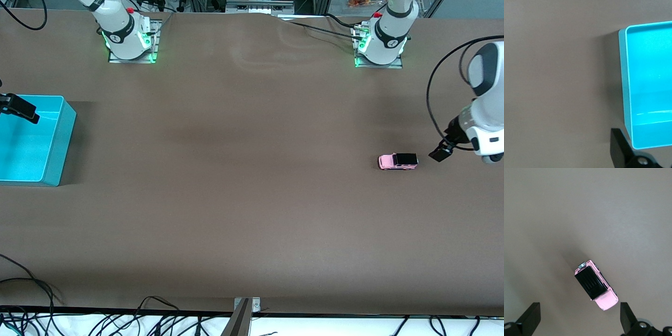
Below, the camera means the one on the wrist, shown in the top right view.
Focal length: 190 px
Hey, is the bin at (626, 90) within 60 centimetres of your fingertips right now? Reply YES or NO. YES
